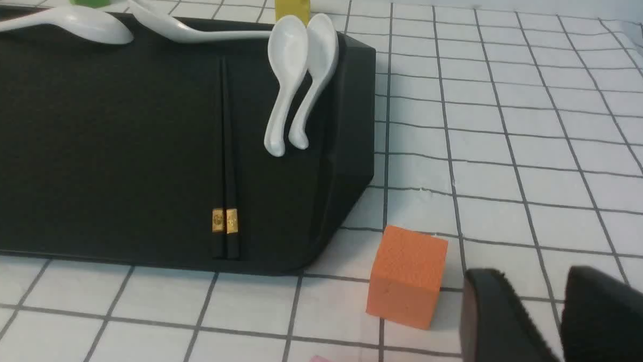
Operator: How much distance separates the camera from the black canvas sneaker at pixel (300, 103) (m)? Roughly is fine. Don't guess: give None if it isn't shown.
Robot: None
Operator: Is the spot at (509, 270) in front of the spot at (328, 76), as seen from the camera? True or false?
Robot: true
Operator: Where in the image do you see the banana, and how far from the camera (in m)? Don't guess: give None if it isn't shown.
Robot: None
Operator: distance between the spot at (406, 205) and the spot at (449, 168) (m)? Roughly is fine.
Robot: 0.05
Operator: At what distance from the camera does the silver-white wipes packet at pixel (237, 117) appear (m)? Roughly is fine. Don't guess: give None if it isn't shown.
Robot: None
